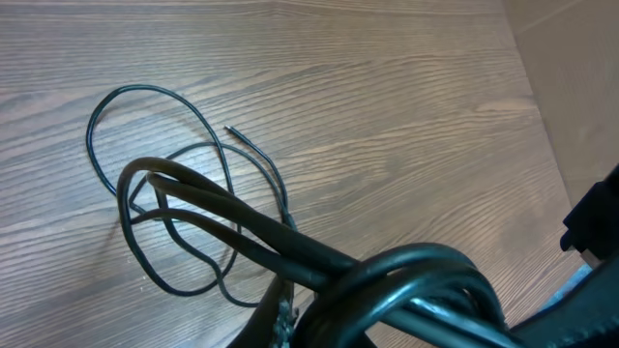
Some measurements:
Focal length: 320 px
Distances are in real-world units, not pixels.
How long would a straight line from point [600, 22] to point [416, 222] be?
About 587 millimetres
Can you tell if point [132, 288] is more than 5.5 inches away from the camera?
Yep
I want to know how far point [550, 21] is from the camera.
About 702 millimetres
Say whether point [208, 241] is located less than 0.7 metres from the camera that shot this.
Yep
